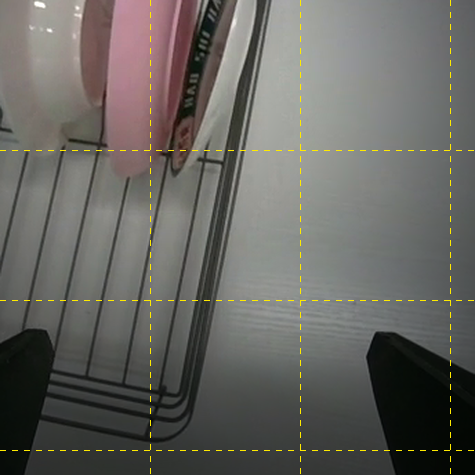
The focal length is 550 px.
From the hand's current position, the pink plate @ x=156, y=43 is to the left.
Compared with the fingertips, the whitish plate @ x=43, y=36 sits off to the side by 9.9 centimetres to the left.
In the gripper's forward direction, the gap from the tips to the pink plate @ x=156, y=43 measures 20.3 centimetres.
